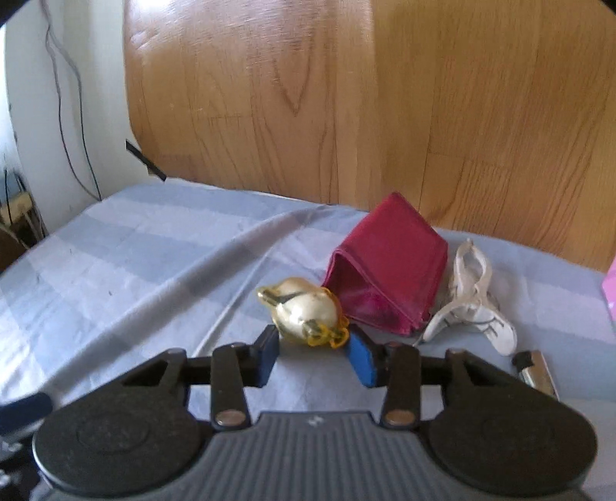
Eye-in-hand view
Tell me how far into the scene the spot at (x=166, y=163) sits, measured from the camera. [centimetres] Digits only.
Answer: 36.5
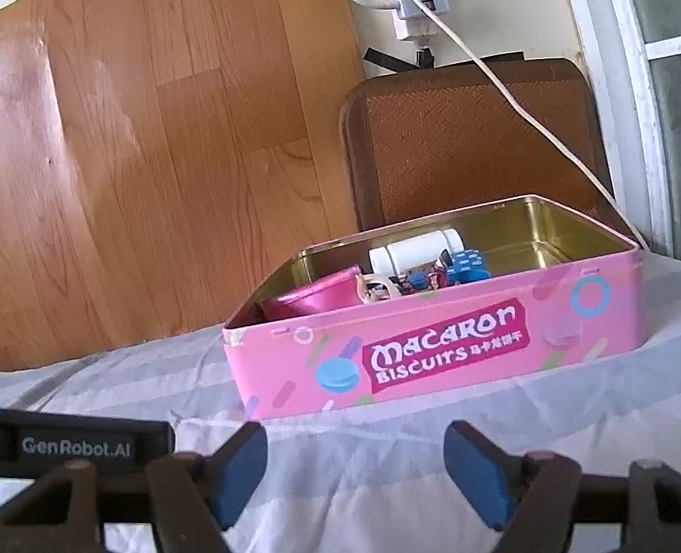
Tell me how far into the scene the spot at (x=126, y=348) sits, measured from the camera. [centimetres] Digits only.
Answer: 65.6
